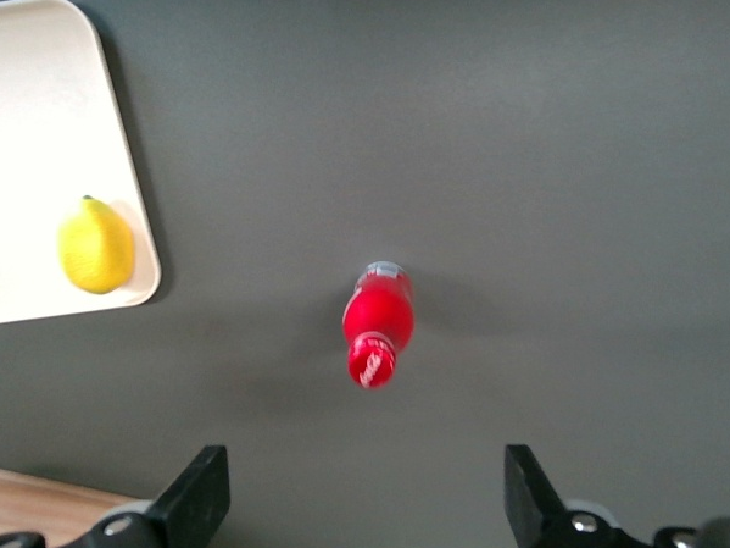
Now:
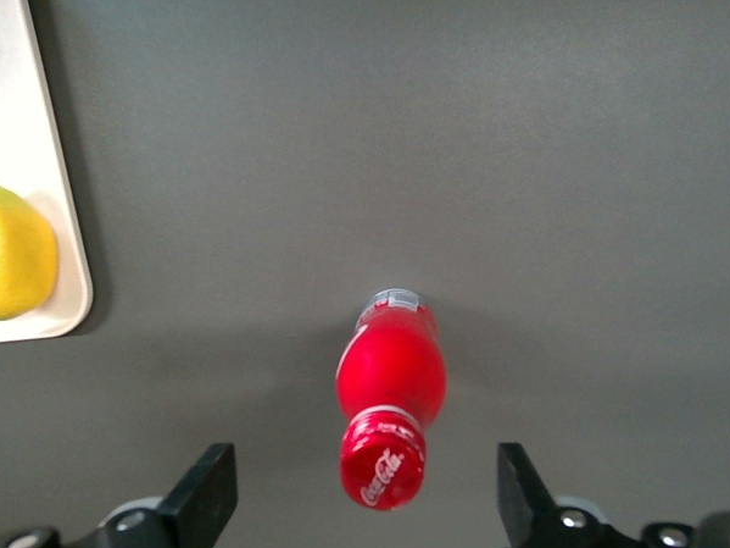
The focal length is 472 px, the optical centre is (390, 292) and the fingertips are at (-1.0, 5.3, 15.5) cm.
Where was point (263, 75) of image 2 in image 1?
[278, 107]
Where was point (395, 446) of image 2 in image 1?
[377, 350]
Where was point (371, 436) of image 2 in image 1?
[363, 351]
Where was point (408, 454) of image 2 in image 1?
[385, 358]
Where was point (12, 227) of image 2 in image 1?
[108, 228]
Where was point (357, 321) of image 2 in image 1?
[355, 286]
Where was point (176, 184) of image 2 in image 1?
[217, 191]
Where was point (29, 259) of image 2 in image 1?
[119, 250]
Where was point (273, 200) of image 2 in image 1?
[290, 200]
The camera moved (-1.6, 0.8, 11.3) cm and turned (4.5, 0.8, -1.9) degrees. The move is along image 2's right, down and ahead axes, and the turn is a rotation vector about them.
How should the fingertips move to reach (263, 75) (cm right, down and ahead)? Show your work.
In image 1: (278, 107)
Lens distortion: small
Corrected for the turn = (278, 107) rotated by (-4.5, -0.8, 1.9) degrees = (280, 144)
Shift in y = 144 - 75 = 69 px
Pixels from centre = 144 - 292 = -148 px
Depth = (focal length × move down - pixels from centre × move ahead) / shift = (472 × 0.8 - (-148) × 11.3) / 69 = (377.6 - (-1672.4)) / 69 = 2050 / 69 = 29.7 cm
Right of the camera ≈ -8.1 cm
Down from the camera ≈ -13.8 cm
From the fingertips = (right, down, depth) - fingertips = (-8.1, -13.8, 29.7) - (-1.0, 5.3, 15.5) = (-7.1, -19.1, 14.2) cm
Between the fingers? no
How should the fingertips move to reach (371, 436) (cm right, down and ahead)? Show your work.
In image 1: (363, 351)
Lens distortion: small
Corrected for the turn = (363, 351) rotated by (-4.5, -0.8, 1.9) degrees = (353, 388)
Shift in y = 388 - 436 = -48 px
Pixels from centre = 388 - 292 = 96 px
Depth = (focal length × move down - pixels from centre × move ahead) / shift = (472 × 0.8 - 96 × 11.3) / (-48) = (377.6 - 1084.8) / (-48) = -707.2 / (-48) = 14.7 cm
Right of the camera = (x - centre x) × depth / focal length = (371 - 390) × 14.7 / 472 = -0.6 cm
Down from the camera = (y - centre y) × depth / focal length = (436 - 292) × 14.7 / 472 = 4.5 cm
From the fingertips = (right, down, depth) - fingertips = (-0.6, 4.5, 14.7) - (-1.0, 5.3, 15.5) = (0.4, -0.8, -0.8) cm
Between the fingers? yes
